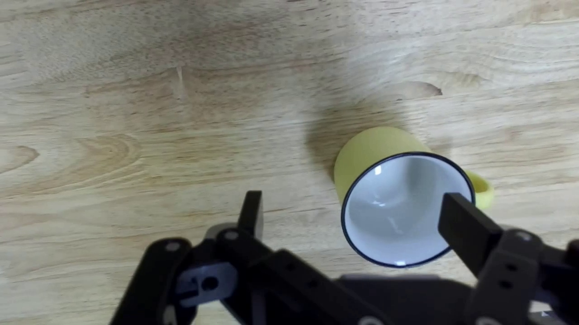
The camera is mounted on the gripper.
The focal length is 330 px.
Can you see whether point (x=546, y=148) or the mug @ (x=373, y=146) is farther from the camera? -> Point (x=546, y=148)
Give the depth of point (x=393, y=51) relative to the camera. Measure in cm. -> Roughly 27.7cm
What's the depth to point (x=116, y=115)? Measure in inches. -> Roughly 11.6in
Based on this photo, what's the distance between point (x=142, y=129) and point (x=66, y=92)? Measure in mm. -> Roughly 69mm
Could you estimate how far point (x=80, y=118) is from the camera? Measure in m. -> Roughly 0.296m
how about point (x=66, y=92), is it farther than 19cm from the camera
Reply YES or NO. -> YES
